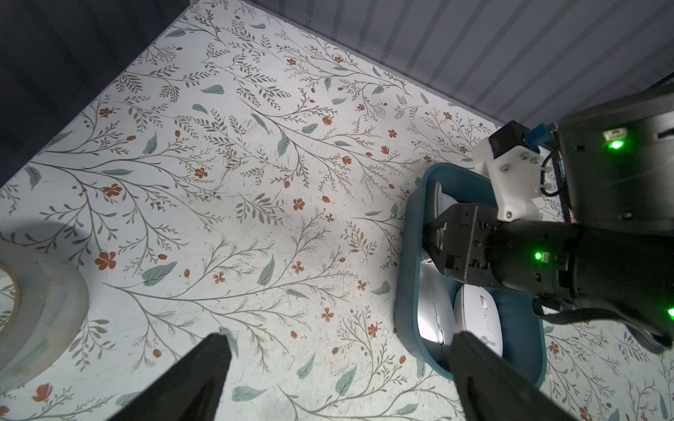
For the fingertips to be even with the white mouse near (476, 313), the arm must advance one hundred forty-six millimetres.
To bring the tool in line with the white mouse near (476, 313), nudge it right.
